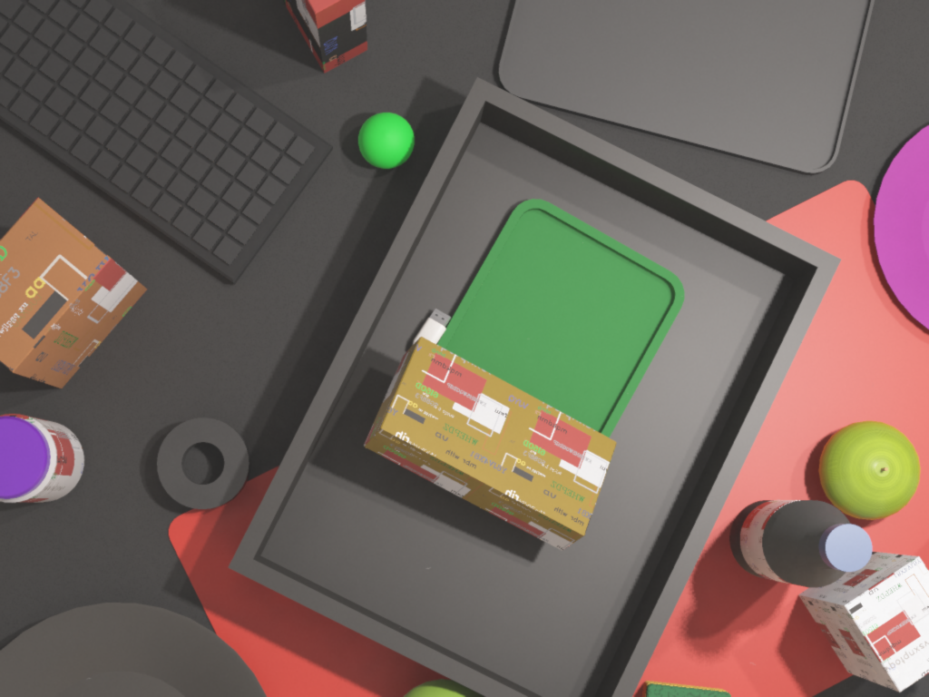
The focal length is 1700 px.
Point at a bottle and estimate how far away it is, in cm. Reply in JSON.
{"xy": [797, 542], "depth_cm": 113.7}
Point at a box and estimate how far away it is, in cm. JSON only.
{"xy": [492, 444], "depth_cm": 122.1}
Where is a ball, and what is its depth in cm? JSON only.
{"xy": [386, 140], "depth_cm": 128.0}
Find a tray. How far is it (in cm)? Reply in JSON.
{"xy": [565, 314], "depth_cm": 131.0}
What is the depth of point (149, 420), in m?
1.297
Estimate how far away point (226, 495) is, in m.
1.274
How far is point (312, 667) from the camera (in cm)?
128.5
